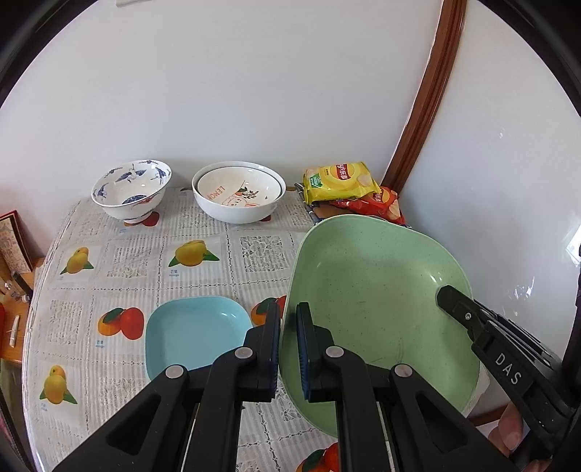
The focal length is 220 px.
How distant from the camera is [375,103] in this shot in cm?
49.4

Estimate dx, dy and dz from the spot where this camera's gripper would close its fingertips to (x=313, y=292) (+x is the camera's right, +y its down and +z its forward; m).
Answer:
(0.017, -0.009, 0.011)

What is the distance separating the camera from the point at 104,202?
0.34 m

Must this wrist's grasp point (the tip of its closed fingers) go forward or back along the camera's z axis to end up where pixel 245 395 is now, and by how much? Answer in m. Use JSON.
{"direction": "back", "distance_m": 0.066}

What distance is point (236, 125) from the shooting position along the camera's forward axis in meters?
0.45

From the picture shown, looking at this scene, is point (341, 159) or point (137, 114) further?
point (341, 159)

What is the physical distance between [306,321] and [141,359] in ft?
0.88

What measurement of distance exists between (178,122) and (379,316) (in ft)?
1.71

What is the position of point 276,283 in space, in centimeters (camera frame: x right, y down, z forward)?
(-1.7, 5.1, 36.9)

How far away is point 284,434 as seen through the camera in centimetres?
20.8

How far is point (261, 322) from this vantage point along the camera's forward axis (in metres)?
0.31

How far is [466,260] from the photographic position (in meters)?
0.48

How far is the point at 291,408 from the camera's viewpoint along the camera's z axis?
23.5 centimetres

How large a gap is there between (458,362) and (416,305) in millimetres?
61

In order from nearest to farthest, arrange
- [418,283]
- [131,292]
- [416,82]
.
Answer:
1. [418,283]
2. [131,292]
3. [416,82]

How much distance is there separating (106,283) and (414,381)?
0.41 metres

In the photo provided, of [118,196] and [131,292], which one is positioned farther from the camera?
[118,196]

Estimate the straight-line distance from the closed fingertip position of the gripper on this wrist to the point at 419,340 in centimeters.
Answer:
10.6

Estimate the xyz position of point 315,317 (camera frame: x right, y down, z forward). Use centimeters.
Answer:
(1.7, 4.1, 13.4)

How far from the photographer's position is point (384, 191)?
1.804 feet

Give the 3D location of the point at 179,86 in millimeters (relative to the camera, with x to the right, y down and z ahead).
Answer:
(-228, -353, 334)

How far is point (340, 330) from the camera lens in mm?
134

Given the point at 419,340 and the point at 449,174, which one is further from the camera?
the point at 449,174

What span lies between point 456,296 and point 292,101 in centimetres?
51.7

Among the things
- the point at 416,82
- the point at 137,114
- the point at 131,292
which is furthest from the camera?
the point at 416,82

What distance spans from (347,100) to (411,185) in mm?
359

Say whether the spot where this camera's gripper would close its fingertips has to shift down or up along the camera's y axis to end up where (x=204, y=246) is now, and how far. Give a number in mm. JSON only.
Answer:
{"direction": "up", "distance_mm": 46}
